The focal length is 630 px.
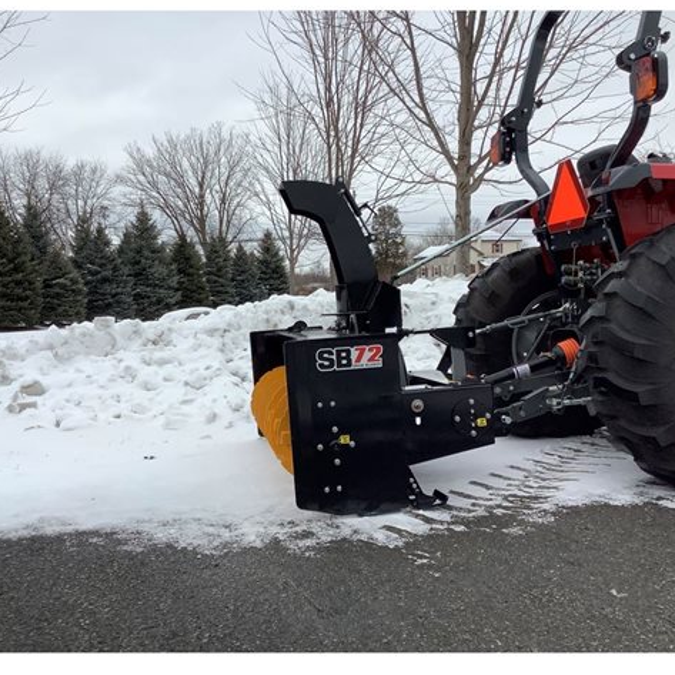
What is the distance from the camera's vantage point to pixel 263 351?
4.04 meters

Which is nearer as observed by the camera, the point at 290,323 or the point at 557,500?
the point at 557,500

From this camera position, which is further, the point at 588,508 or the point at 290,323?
the point at 290,323

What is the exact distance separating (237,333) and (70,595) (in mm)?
5439

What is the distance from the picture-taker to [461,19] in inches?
341

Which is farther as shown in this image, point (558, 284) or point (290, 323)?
point (290, 323)

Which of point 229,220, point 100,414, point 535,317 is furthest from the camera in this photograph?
point 229,220

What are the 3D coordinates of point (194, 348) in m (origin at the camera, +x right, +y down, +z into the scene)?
(-1.65, 0.13, 7.26)

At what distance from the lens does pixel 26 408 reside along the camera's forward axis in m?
5.32

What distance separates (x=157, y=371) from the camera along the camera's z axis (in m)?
6.36

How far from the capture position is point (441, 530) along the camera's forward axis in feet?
9.39

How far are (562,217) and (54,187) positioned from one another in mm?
41131

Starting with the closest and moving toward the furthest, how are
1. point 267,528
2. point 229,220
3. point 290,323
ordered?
1. point 267,528
2. point 290,323
3. point 229,220

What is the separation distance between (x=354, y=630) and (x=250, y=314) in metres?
6.30

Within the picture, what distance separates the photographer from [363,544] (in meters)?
2.73

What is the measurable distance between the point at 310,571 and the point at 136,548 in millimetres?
835

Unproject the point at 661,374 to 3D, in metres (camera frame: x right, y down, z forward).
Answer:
(1.57, 0.18, 3.08)

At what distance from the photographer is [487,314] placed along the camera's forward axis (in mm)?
4639

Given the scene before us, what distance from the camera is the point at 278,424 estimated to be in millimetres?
3348

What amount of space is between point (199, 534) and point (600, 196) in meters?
2.77

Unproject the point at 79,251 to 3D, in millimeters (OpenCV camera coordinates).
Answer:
(-11376, -3771, 27629)

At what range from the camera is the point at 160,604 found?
2.28 m

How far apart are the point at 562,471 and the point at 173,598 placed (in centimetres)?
239
